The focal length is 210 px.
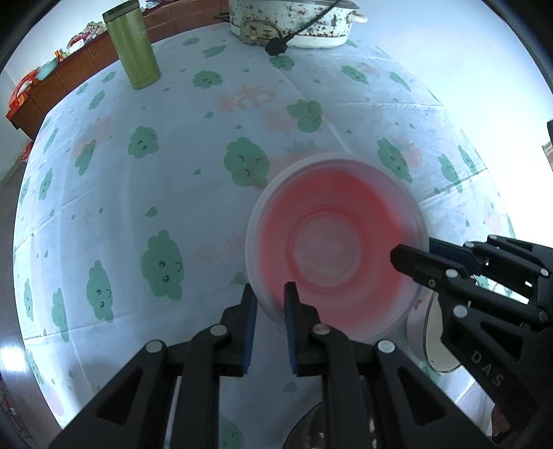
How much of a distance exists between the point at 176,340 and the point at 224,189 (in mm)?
151

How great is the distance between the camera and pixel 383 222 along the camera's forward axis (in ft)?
0.457

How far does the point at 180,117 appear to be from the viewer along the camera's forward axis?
228 millimetres

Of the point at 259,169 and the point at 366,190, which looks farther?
the point at 259,169

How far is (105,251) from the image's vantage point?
0.180 m

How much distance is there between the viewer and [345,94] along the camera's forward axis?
0.252 metres

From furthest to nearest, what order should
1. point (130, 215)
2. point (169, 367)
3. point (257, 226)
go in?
point (130, 215) > point (257, 226) > point (169, 367)

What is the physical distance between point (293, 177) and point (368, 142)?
174 mm

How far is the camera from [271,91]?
0.245m

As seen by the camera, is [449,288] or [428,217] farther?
[428,217]

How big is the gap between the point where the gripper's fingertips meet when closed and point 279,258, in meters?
0.030

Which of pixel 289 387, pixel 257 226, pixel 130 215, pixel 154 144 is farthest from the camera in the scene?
pixel 154 144

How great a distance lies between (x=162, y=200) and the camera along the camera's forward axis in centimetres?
19.7

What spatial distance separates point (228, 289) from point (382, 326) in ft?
0.416

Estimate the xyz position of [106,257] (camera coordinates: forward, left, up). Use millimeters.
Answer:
(178, 178, -23)

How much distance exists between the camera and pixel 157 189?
20.0 cm

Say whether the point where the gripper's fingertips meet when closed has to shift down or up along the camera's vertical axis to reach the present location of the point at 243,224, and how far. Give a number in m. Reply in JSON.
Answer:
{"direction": "up", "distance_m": 0.046}

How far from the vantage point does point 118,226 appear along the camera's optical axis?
0.188m

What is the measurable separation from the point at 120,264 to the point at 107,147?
0.592ft

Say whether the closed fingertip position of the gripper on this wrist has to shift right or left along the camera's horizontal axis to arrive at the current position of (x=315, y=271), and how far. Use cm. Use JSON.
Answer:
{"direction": "right", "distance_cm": 3.6}

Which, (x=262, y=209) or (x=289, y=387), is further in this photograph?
(x=289, y=387)

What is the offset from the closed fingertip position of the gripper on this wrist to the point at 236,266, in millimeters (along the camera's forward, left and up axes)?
(52, 30, 9)

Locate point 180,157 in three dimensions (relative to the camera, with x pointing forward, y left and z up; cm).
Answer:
(21.1, 10.1, 8.9)

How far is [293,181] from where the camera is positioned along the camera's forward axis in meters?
0.122

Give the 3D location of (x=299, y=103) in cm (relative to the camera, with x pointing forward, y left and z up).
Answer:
(23.9, -3.8, 17.6)

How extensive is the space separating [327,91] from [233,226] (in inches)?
9.62

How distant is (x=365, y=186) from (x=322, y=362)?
4.47 inches
